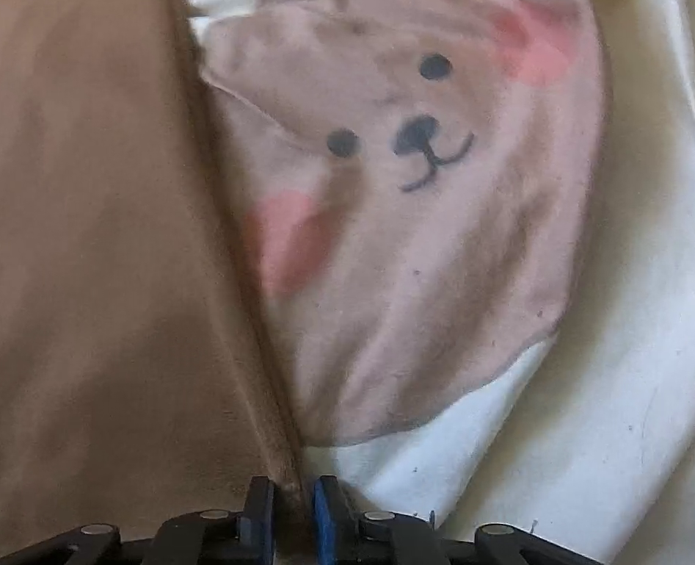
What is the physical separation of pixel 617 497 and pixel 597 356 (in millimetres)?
36

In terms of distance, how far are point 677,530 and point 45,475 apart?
19.9cm

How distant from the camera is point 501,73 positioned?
0.526ft

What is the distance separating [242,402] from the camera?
6.02 inches

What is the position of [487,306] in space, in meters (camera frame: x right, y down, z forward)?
(0.037, 0.006, 0.142)

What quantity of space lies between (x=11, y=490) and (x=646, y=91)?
25.3 centimetres

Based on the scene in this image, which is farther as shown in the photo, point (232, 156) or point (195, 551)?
point (232, 156)

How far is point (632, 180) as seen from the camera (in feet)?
0.436

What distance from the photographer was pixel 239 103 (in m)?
0.190

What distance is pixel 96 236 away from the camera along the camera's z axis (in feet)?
0.624

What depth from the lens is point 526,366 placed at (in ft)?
0.424

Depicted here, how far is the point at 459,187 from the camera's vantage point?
0.155m

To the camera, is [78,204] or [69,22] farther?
[69,22]

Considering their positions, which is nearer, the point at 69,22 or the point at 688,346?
the point at 688,346

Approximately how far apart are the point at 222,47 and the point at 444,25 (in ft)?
0.279

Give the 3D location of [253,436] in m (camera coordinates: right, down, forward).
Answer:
(-0.026, 0.042, 0.145)

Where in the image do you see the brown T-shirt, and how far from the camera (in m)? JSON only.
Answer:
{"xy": [25, 276], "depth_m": 0.198}

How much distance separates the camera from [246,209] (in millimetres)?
180
